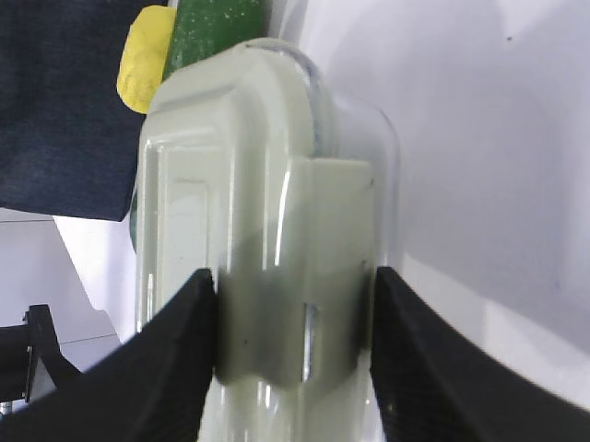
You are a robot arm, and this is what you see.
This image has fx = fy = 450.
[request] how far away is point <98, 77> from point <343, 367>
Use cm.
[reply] 27.4 centimeters
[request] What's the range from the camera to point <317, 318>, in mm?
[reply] 97 millimeters
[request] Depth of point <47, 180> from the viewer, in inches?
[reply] 12.9 inches
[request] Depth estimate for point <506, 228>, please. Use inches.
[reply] 4.7 inches
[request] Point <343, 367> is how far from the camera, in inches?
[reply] 4.0 inches
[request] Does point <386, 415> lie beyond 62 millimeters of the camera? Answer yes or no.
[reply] yes
